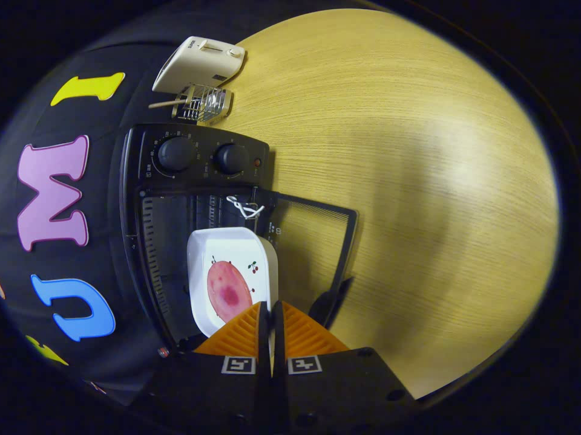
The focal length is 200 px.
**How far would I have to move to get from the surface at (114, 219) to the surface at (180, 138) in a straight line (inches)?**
19.5 in

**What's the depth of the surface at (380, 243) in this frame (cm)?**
19.2 cm

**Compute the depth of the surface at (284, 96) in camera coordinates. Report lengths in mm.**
242 mm

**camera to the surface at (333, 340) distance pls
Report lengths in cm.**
8.4 cm

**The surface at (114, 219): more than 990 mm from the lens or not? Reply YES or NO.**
NO

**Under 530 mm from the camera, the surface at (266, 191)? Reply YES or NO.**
YES

